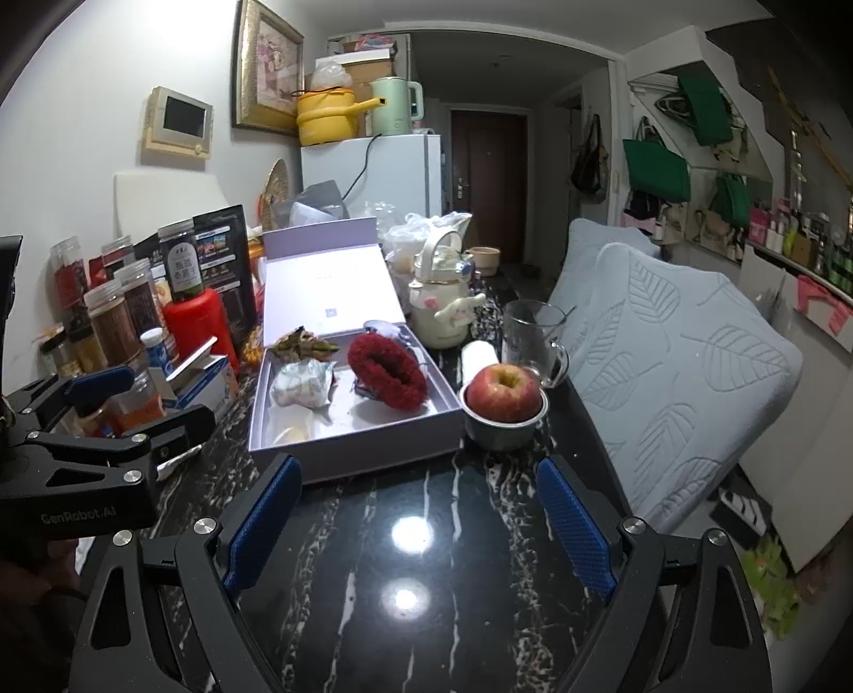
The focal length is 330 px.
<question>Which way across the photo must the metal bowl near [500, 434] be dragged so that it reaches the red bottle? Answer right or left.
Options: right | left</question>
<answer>left</answer>
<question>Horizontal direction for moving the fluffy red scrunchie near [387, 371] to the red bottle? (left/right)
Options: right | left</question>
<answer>left</answer>
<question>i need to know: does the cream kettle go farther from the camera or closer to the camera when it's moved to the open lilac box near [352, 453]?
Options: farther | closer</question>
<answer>closer</answer>
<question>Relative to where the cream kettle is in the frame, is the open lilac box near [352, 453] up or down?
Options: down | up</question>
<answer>down</answer>
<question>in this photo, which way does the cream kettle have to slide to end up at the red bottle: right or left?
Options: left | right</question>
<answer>left</answer>
